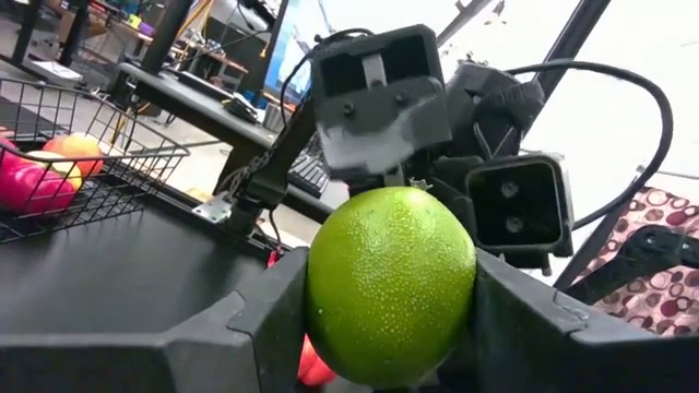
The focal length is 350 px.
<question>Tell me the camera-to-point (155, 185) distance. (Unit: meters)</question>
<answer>0.669</answer>
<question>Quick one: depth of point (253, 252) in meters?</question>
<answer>0.651</answer>
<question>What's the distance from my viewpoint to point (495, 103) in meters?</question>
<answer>0.230</answer>
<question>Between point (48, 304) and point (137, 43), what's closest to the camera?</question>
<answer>point (48, 304)</answer>
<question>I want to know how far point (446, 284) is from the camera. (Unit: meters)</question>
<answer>0.087</answer>
